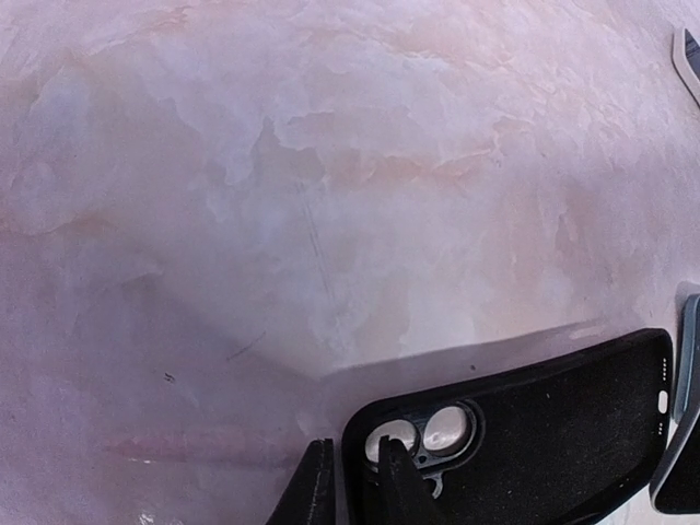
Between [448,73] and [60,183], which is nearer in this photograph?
[60,183]

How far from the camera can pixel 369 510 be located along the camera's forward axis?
97mm

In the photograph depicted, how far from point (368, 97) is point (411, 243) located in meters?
0.049

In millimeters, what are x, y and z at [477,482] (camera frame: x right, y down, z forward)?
(41, 71, 107)

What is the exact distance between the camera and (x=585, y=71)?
15.0cm

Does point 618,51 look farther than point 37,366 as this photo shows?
Yes

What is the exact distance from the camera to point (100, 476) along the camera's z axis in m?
0.084

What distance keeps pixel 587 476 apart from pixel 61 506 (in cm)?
19.0

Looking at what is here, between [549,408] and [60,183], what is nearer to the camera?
[60,183]

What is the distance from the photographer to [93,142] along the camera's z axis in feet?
0.309

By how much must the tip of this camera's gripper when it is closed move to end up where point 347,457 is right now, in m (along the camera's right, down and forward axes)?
(-0.002, 0.004, 0.006)

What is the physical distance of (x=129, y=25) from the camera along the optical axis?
100mm

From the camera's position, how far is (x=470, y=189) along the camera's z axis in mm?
123

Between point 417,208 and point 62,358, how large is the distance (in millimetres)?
115

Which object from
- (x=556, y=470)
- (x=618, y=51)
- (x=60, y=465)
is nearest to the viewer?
(x=60, y=465)

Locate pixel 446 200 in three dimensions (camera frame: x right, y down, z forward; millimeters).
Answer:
(30, -20, 120)

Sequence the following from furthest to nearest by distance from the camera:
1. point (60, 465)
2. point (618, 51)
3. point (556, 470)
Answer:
point (618, 51) > point (556, 470) > point (60, 465)

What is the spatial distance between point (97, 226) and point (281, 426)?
0.250 feet

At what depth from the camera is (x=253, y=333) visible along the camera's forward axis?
101mm

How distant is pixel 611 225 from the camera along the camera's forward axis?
0.460 ft

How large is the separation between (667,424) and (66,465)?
0.804ft

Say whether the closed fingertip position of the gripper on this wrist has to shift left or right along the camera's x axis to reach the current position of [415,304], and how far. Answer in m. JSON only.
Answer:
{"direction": "right", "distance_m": 0.018}

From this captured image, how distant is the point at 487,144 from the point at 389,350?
0.257 ft

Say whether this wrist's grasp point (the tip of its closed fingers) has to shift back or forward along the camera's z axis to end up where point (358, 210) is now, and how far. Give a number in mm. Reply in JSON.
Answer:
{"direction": "forward", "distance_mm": 18}

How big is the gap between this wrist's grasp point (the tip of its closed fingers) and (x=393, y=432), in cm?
1.6

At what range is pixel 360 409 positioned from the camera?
0.105 m

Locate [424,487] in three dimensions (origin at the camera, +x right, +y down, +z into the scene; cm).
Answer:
(1.5, 4.4, 6.7)
